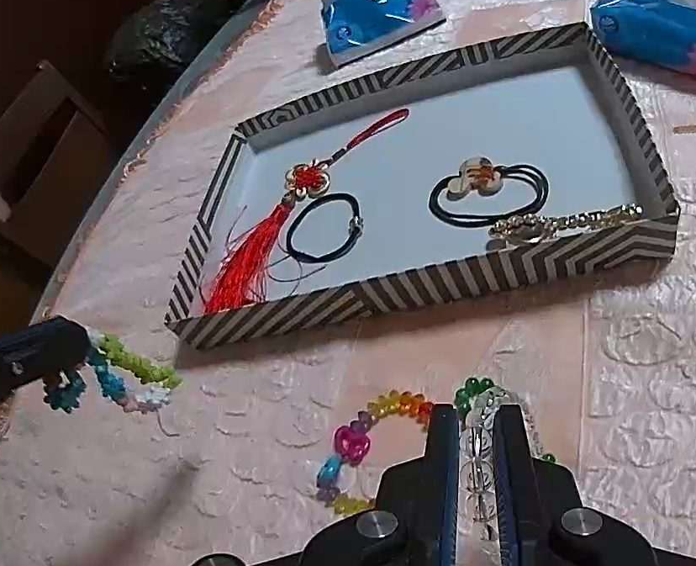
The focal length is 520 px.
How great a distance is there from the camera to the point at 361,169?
40.7cm

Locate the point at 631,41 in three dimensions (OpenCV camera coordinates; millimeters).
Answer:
(216, -198, 336)

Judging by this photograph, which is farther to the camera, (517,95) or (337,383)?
(517,95)

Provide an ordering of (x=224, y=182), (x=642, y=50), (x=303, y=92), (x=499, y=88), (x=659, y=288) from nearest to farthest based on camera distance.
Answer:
(x=659, y=288) → (x=642, y=50) → (x=499, y=88) → (x=224, y=182) → (x=303, y=92)

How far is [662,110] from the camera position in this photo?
0.311 m

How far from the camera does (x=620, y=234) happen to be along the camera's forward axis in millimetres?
234

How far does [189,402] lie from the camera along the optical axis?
1.139ft

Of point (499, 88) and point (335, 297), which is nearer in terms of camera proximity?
point (335, 297)

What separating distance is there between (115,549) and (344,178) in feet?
1.081

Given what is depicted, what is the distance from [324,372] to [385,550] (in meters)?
0.237

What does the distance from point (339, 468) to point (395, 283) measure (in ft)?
0.346

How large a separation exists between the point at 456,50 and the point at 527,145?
0.117 meters

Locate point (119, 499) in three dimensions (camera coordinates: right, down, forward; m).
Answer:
(-0.172, 0.150, 0.327)

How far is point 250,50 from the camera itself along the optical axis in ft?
2.329

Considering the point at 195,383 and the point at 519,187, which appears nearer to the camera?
the point at 519,187

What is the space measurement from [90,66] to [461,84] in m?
0.989

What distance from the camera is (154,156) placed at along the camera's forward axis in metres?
0.629

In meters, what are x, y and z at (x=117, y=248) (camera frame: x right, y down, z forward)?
(-0.256, -0.037, 0.530)

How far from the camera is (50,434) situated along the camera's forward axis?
1.340 ft

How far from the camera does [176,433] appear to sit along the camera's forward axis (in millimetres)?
336

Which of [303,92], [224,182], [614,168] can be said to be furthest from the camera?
[303,92]

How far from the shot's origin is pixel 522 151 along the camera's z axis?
1.123ft

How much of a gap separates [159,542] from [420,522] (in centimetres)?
28.3
